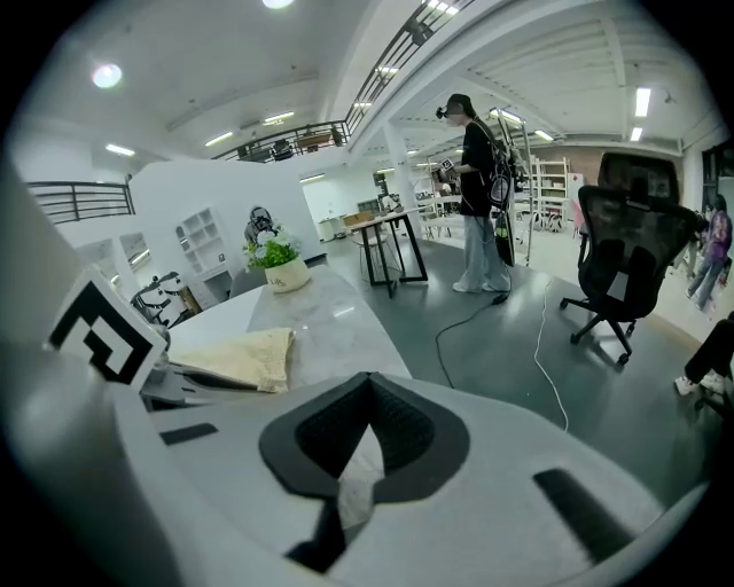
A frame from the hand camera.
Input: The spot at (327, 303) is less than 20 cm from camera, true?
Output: no
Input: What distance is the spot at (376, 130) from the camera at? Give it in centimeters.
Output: approximately 284.5 cm
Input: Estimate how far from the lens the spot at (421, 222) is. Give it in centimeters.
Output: approximately 343.1 cm
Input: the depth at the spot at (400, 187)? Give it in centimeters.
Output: approximately 301.5 cm
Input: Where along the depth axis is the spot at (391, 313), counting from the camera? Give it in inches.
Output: approximately 59.0 in
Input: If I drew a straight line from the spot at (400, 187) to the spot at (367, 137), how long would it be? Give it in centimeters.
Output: approximately 169.7 cm
